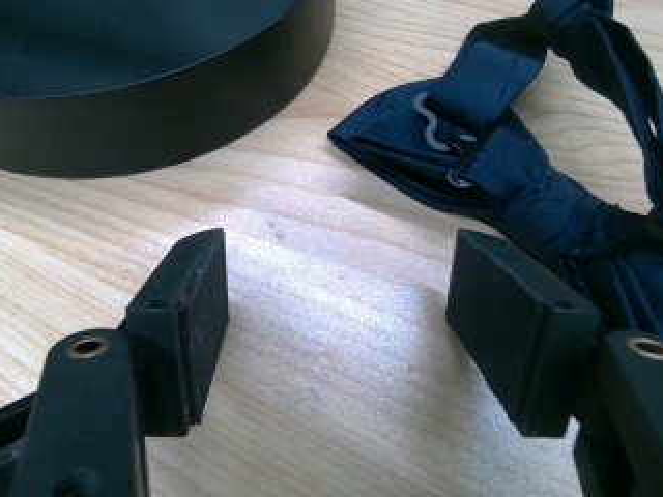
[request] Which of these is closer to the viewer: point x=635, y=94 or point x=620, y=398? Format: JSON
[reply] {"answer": "point x=620, y=398"}
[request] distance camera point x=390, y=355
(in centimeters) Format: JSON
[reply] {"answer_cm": 10.5}
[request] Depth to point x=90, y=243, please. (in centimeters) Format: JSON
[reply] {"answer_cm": 11.5}
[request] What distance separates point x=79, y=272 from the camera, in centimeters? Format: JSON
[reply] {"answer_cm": 11.0}
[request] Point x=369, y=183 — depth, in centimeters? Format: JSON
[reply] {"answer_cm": 12.9}
